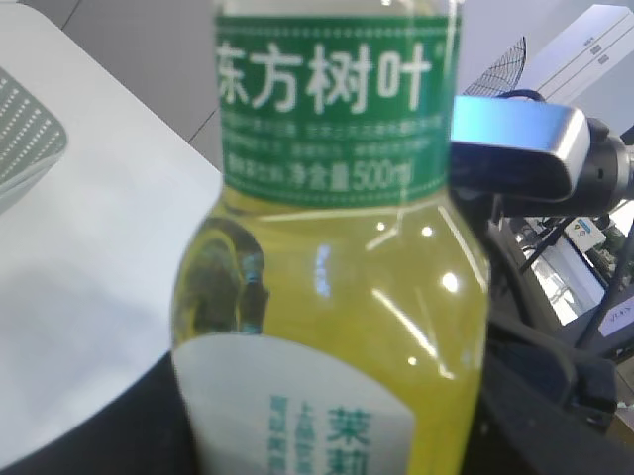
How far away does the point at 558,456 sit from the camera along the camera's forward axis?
0.212ft

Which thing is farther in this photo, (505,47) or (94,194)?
(505,47)

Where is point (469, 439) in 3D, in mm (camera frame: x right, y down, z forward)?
(24, 35, 78)

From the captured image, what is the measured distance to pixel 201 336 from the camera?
7.2cm

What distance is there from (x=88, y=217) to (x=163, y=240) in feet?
0.275

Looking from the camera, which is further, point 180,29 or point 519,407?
point 180,29

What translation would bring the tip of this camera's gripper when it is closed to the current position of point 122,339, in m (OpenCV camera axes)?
(-0.169, 0.069, 0.297)

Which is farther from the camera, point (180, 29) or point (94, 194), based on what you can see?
point (180, 29)

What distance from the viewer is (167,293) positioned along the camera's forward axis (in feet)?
1.615

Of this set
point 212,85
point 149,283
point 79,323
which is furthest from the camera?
point 212,85

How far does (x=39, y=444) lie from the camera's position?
0.319m

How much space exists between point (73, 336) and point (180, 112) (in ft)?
2.976

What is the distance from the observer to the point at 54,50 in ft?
2.098

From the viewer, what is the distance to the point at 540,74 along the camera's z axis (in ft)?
8.327

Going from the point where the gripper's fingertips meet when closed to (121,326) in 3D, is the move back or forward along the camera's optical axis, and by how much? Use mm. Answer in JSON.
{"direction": "forward", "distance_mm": 306}

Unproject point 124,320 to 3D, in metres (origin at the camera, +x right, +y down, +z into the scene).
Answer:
(-0.171, 0.087, 0.434)

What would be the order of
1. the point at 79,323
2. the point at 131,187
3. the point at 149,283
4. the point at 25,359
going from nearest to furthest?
the point at 25,359
the point at 79,323
the point at 149,283
the point at 131,187

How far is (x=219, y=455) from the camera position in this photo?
7.2cm

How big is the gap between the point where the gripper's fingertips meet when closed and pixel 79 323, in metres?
0.345

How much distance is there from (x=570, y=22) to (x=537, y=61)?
243 millimetres

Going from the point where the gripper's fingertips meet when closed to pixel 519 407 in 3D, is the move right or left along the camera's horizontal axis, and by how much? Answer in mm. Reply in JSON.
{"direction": "right", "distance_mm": 30}

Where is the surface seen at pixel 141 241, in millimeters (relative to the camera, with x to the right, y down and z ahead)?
(-186, 22, 515)

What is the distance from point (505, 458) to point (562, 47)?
2.901 m

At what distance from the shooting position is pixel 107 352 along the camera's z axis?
40.0 centimetres

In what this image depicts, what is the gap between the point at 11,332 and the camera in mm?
355

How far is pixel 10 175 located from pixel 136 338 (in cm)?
17.3

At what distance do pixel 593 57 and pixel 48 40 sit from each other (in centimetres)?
256.0
